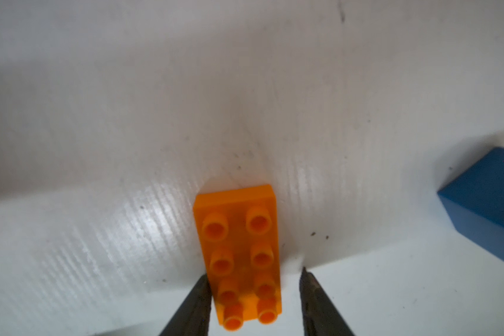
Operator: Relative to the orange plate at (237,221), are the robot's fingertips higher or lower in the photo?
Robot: In the photo, the robot's fingertips appear lower than the orange plate at (237,221).
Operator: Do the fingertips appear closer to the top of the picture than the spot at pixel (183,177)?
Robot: No.
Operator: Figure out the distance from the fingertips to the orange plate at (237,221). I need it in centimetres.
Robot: The orange plate at (237,221) is 3.8 cm away.
